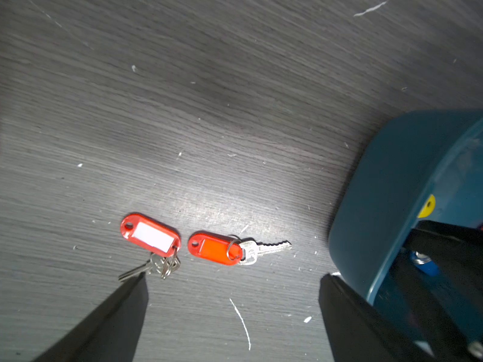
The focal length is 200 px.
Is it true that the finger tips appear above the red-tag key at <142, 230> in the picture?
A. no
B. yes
A.
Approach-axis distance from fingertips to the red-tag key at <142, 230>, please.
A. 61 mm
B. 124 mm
A.
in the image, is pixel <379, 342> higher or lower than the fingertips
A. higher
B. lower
B.
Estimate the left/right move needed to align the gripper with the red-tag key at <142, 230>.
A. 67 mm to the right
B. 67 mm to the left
B.
